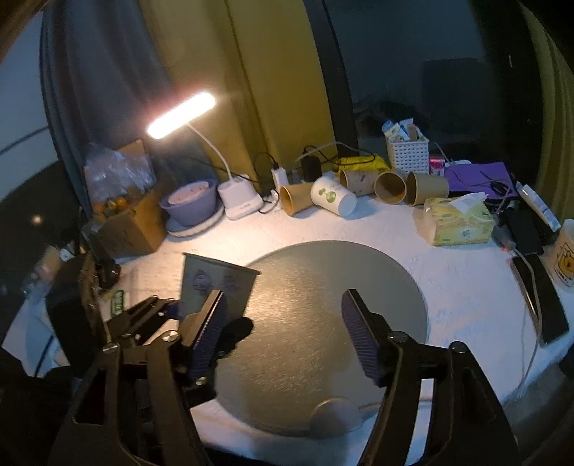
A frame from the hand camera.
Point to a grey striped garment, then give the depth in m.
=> Not in frame
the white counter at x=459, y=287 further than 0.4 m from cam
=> No
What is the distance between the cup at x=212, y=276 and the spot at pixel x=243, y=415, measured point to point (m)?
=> 0.170
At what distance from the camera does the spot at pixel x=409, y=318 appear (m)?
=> 0.227
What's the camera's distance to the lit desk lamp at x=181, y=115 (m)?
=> 0.348
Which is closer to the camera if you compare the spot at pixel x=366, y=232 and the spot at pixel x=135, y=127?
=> spot at pixel x=366, y=232
